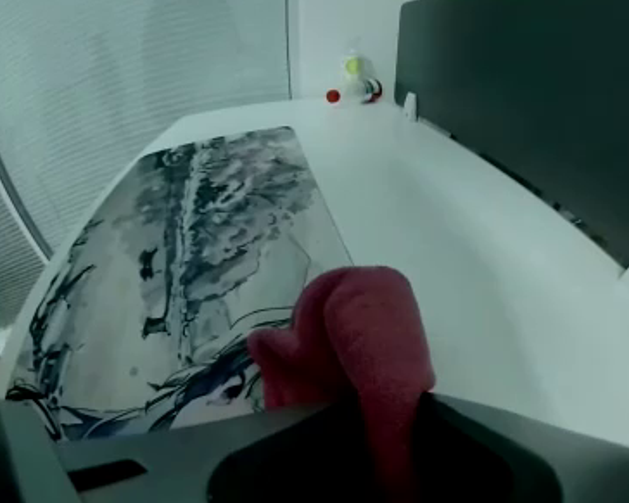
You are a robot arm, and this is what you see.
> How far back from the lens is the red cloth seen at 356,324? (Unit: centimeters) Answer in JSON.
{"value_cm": 11.0}
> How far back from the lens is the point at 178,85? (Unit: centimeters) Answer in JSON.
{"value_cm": 74.5}
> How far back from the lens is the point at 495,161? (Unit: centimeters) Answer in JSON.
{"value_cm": 30.1}
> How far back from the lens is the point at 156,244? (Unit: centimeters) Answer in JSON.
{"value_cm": 25.0}
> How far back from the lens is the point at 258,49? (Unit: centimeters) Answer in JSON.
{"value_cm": 71.1}
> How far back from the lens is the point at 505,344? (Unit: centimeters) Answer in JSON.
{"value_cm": 12.4}
